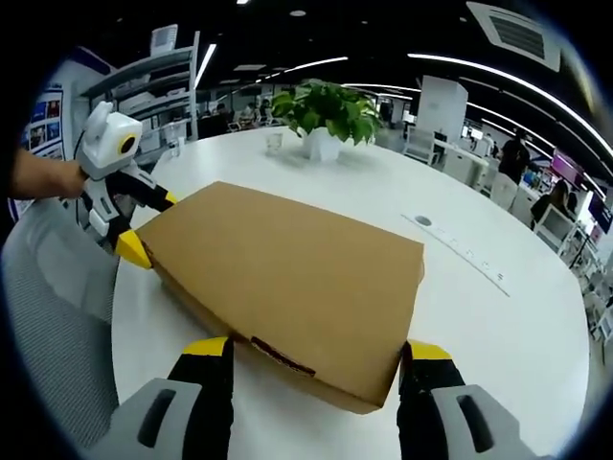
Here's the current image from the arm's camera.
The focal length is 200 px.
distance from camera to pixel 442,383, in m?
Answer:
Roughly 0.057 m.
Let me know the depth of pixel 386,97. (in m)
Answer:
It's roughly 4.436 m from the lens.
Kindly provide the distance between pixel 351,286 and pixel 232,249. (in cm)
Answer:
Somewhere around 9.5 cm.
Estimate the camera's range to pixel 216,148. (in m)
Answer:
0.905 m.
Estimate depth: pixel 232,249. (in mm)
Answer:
It's about 151 mm away.
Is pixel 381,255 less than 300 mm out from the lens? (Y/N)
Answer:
Y
